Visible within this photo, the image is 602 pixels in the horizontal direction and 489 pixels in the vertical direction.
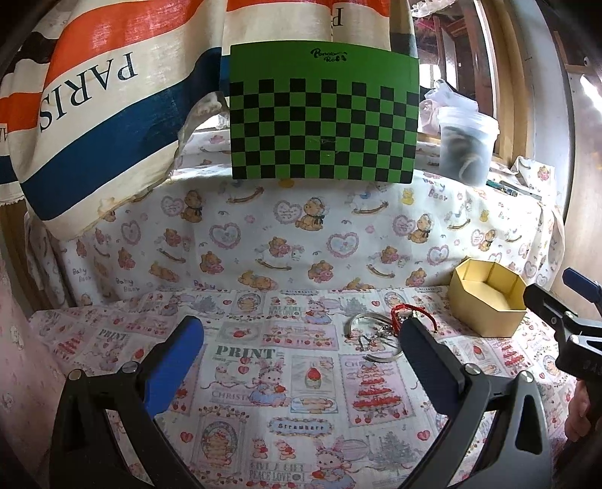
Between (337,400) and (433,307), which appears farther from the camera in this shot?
(433,307)

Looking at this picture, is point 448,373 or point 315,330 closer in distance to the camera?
point 448,373

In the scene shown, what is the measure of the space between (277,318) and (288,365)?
2.47 inches

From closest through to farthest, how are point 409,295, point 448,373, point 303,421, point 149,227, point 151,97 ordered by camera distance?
point 448,373
point 303,421
point 151,97
point 149,227
point 409,295

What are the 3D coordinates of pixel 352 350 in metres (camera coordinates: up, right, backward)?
(-0.094, 0.050, -0.201)

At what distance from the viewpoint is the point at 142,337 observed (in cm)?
20.0

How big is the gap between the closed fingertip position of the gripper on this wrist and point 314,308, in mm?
128

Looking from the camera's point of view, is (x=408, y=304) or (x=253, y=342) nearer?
(x=253, y=342)

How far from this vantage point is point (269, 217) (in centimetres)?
24.2

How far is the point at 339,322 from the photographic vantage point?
0.24 metres

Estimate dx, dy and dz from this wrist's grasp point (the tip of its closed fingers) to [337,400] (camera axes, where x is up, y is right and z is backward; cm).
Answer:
(-8.2, 3.0, -2.2)

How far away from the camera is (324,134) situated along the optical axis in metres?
0.18

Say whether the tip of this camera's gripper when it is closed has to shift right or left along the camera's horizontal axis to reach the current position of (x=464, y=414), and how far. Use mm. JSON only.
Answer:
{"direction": "right", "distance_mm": 48}

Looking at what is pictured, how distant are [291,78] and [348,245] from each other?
18.5cm

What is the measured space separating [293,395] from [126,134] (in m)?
0.29

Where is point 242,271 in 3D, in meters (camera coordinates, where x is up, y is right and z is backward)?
(-0.025, -0.068, -0.273)

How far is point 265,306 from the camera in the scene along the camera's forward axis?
255 mm

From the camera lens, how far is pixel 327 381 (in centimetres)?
16.9

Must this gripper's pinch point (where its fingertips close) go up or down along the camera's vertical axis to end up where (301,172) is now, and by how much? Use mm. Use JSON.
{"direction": "up", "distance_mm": 106}

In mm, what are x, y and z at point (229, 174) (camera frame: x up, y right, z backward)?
(81, -73, -227)

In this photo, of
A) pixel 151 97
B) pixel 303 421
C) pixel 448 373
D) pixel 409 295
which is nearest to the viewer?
pixel 448 373

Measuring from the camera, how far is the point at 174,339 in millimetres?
81

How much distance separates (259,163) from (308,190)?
0.06 m

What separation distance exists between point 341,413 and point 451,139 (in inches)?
13.34

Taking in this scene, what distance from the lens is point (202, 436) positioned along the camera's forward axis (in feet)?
0.38

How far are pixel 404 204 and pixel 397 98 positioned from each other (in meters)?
0.12

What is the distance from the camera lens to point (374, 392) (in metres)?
0.16
